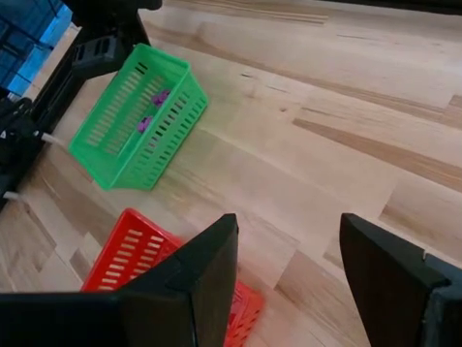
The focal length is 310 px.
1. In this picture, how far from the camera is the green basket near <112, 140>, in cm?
approximately 39.0 cm
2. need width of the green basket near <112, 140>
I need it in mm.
approximately 154 mm
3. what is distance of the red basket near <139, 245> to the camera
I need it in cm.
approximately 29.9 cm
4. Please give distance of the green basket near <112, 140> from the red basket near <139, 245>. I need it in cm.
approximately 15.9 cm
